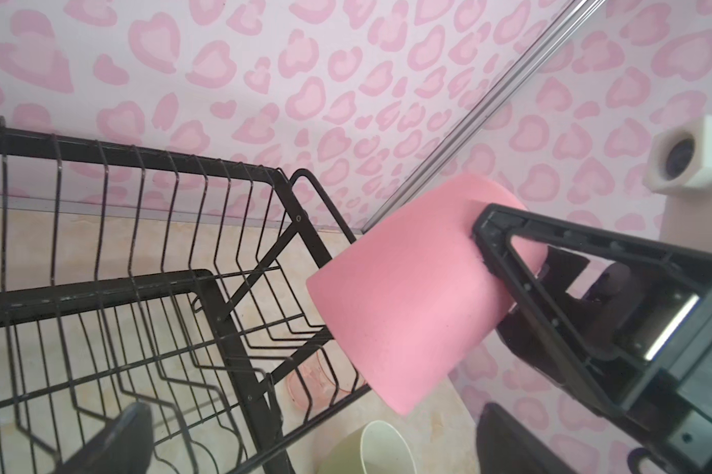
Q: With columns numbered from the right edge, is the column shift that would bring the dish rack near <66, 425> to the centre positive or negative? Return JSON.
A: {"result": "negative"}
Q: Suppose you skip the opaque pink cup near <410, 300> except when it is nearer the camera than the yellow-green cup near <380, 462>. Do you skip the opaque pink cup near <410, 300>? Return JSON.
A: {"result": "no"}
Q: If I tell someone to run a cable straight from the camera to one object, which needs more cable, the yellow-green cup near <380, 462> or the opaque pink cup near <410, 300>? Return JSON.
A: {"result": "the yellow-green cup"}
Q: If the robot turns its camera a little to the left, does the dish rack near <66, 425> move toward the middle of the view? Return JSON.
A: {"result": "yes"}
